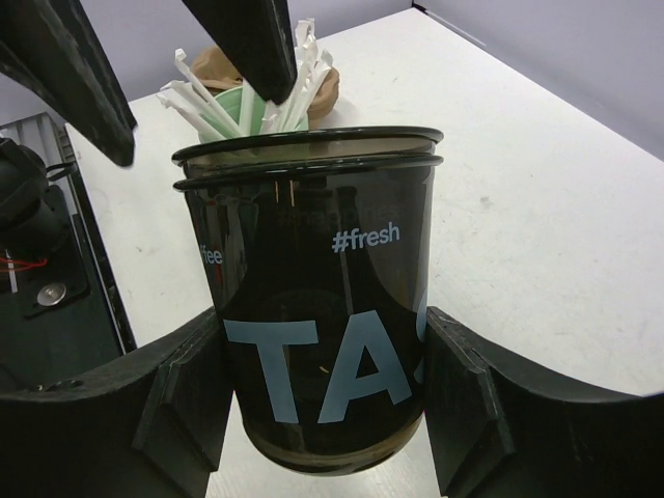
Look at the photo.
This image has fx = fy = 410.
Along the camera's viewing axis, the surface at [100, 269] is 48 centimeters out.
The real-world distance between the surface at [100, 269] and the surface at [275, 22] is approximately 46 centimeters.
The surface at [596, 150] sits 57 centimeters from the camera.
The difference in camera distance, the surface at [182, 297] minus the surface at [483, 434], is 36 centimeters.
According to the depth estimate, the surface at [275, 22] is 11 centimeters from the camera.
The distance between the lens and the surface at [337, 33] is 80 centimeters.
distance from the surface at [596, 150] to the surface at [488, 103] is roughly 17 centimeters
